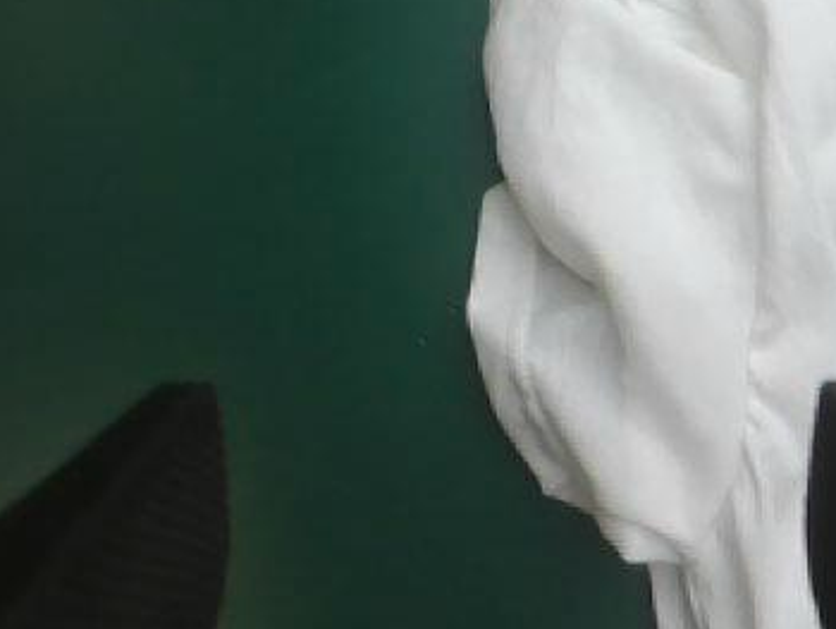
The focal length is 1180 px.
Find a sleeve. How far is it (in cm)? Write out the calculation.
Position in the image: (615, 242)
Opposite edges: (476, 251), (753, 267)
Apparent span = √((753 − 476)² + (267 − 251)²) = 277 px
Real span ≈ 8.5 cm
Distance = focal length × real span ÷ apparent span = 1180 × 8.5 ÷ 277 = 36.2 cm
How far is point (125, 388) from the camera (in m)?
0.365
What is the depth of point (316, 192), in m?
0.375
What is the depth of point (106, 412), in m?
0.364
